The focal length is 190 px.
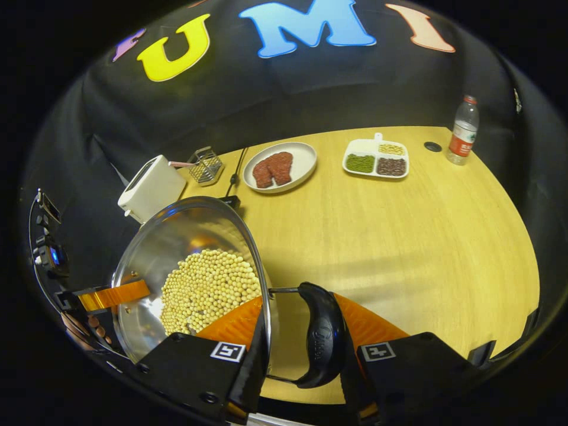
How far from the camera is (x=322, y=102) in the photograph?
1.647ft

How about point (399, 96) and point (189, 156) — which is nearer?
point (399, 96)

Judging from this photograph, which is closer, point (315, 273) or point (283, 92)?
point (315, 273)

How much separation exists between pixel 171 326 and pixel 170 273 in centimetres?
9.0

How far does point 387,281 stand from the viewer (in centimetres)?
24.0

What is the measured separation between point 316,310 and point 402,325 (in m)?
0.210

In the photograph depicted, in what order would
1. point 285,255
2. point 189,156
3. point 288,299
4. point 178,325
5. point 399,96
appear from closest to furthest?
point 178,325 → point 288,299 → point 285,255 → point 399,96 → point 189,156

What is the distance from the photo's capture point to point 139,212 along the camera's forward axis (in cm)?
45.4

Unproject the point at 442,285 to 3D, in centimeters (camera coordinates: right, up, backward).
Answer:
(23.8, -12.6, -19.4)

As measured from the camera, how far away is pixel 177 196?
1.911 feet

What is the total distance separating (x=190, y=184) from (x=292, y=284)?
1.793ft

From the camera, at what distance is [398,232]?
0.284m

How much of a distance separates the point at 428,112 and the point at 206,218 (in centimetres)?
73.5

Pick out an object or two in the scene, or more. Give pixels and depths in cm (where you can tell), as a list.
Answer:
- round pale wooden desk (425,236): 25.8 cm
- clear plastic bottle (463,130)

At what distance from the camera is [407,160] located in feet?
1.185

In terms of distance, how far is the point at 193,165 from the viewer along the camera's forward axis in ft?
1.748

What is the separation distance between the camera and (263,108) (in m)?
0.546

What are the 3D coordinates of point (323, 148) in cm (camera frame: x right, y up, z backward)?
(11.4, 21.6, -52.3)
